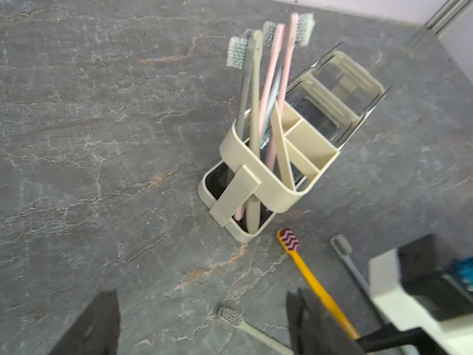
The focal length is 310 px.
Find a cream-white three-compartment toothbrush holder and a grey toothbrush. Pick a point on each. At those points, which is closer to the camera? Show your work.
Cream-white three-compartment toothbrush holder: pixel (326, 122), depth ≈ 35.3 cm
Grey toothbrush: pixel (229, 316), depth ≈ 27.6 cm
Comparison: 27.6 < 35.3
Answer: grey toothbrush
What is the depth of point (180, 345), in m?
0.260
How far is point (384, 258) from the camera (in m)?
0.195
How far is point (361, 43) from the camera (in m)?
0.609
